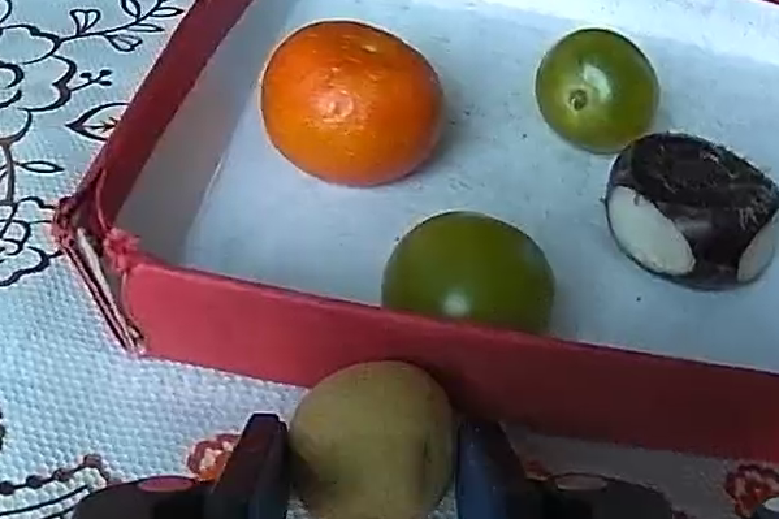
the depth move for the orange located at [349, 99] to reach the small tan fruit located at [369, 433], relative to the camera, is closer
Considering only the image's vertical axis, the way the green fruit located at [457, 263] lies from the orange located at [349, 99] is down.
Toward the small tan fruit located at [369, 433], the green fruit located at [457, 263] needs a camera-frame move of 16mm to the left, 23mm down and 39mm back.
